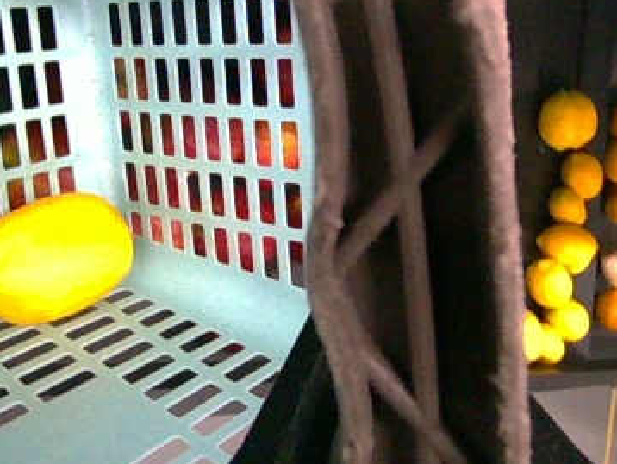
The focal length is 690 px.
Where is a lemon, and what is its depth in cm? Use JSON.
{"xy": [47, 257], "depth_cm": 31.3}
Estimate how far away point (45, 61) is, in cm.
32.8
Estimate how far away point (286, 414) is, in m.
0.075
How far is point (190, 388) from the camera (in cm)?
27.2
